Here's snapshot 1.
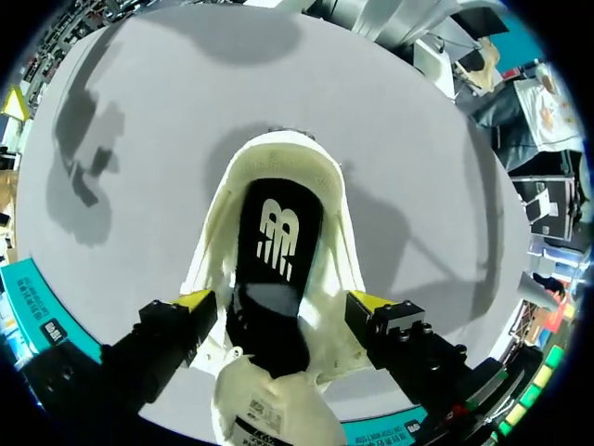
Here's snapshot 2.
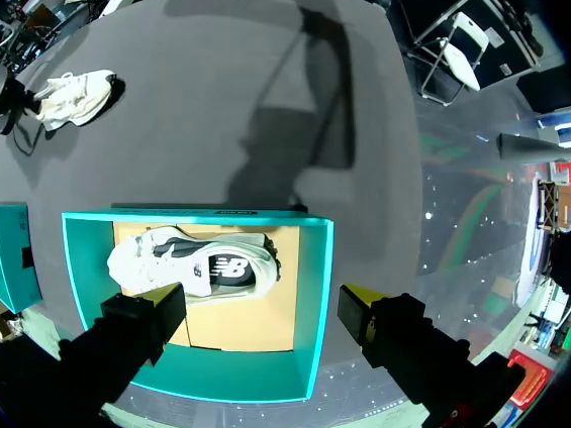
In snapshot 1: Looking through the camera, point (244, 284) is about 14.6cm away.
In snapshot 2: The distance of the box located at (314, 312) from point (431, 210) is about 138.7cm.
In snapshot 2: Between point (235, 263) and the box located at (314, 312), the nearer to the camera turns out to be the box located at (314, 312).
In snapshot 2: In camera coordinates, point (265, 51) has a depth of 33.6cm.
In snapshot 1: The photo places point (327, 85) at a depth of 17.5cm.
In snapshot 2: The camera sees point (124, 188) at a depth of 31.7cm.
